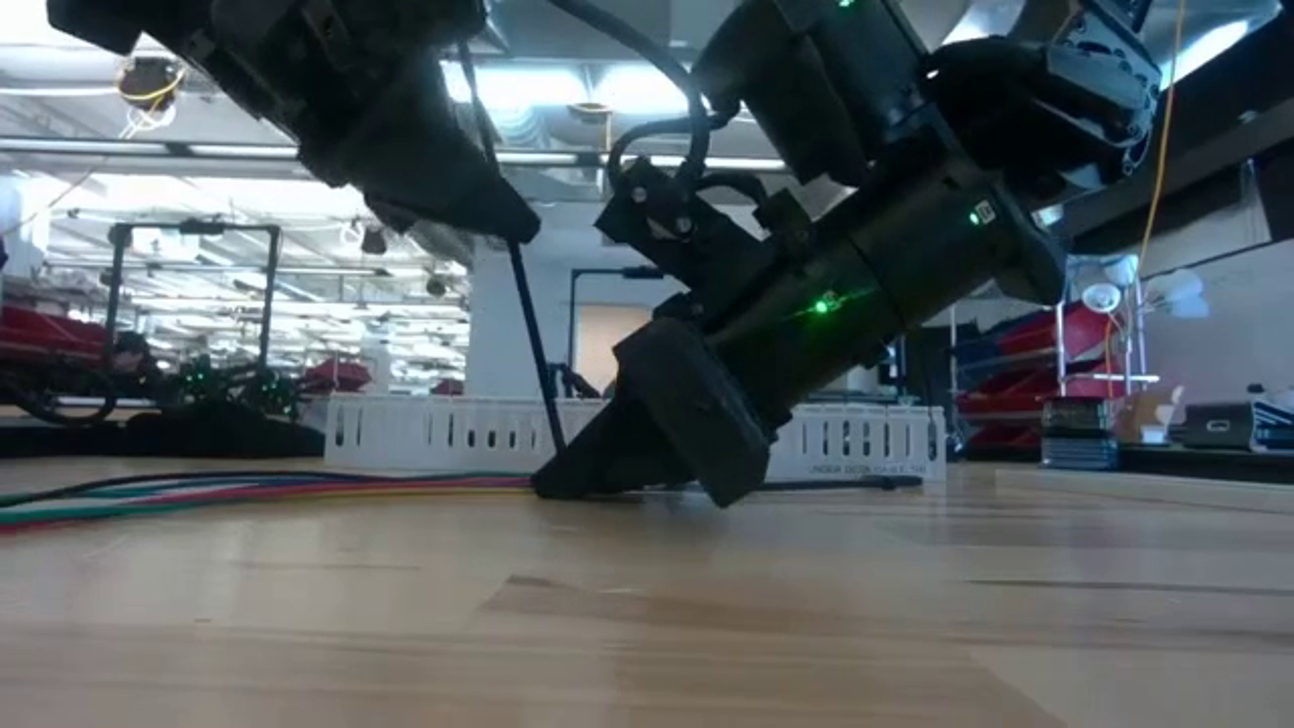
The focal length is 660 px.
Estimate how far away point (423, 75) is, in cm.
26.1
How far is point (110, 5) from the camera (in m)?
0.28
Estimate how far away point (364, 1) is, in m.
0.26
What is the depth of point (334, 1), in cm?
25.7
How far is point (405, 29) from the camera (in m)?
0.29
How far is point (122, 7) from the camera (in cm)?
26.8
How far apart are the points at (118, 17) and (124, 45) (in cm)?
1.4
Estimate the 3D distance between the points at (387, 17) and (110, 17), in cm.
12.3
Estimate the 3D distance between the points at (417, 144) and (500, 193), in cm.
3.8
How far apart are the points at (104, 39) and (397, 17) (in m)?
0.13
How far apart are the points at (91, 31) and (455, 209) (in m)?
0.18
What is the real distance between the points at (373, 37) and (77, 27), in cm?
13.8
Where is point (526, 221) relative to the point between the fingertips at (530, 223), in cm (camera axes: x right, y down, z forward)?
-0.1, 0.0, -0.4
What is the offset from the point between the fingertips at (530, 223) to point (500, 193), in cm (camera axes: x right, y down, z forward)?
-1.1, -1.1, -0.9
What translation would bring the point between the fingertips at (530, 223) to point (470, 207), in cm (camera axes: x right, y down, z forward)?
-2.3, -0.4, -1.2
